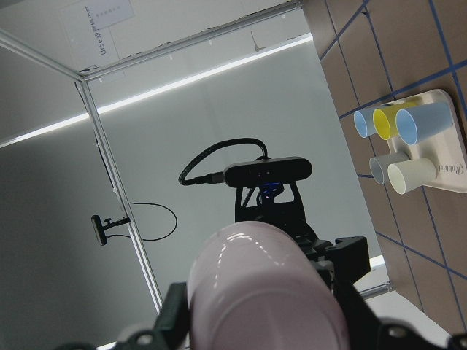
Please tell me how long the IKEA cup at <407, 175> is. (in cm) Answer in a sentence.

The estimate for the length of the IKEA cup at <407, 175> is 10.7 cm.

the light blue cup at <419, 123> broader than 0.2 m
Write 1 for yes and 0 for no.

0

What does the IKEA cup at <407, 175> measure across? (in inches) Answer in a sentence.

The estimated width of the IKEA cup at <407, 175> is 2.6 in.

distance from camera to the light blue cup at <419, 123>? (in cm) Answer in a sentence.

Seen from the camera, the light blue cup at <419, 123> lies at a depth of 64.9 cm.

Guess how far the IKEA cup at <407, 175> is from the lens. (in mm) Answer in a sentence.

From the lens, the IKEA cup at <407, 175> is about 792 mm away.

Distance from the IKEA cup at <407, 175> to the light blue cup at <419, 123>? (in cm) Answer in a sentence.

Going straight from the light blue cup at <419, 123> to the IKEA cup at <407, 175> covers 18.1 cm.

